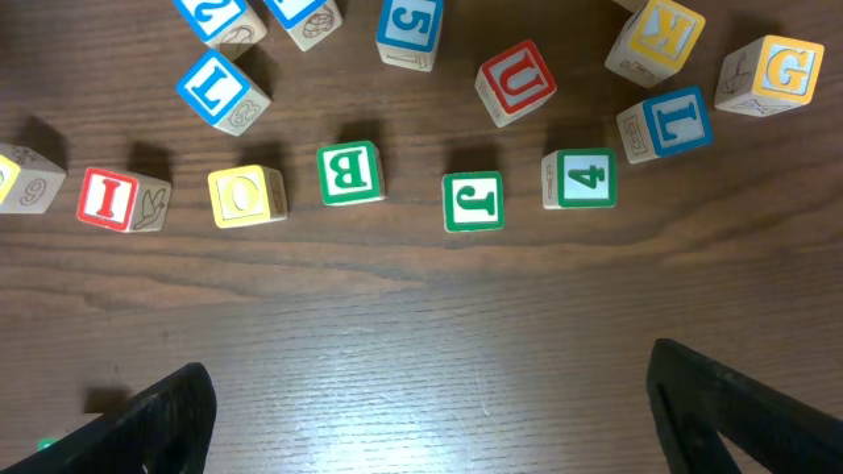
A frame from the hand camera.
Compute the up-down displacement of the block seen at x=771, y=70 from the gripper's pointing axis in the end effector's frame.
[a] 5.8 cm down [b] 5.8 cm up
b
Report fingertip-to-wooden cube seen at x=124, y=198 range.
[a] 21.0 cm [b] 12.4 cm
a
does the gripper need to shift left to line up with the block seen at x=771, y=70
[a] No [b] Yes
a
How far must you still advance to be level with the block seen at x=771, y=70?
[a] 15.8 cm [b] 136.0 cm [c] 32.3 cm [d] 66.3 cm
a
